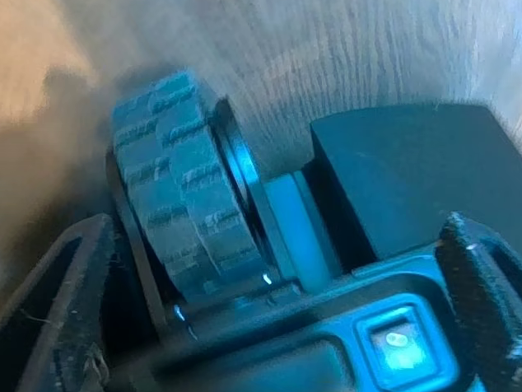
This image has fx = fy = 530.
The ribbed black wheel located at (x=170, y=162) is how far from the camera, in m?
approximately 0.256 m
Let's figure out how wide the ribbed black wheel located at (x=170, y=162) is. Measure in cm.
approximately 4.9 cm
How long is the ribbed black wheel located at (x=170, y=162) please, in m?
approximately 0.113 m
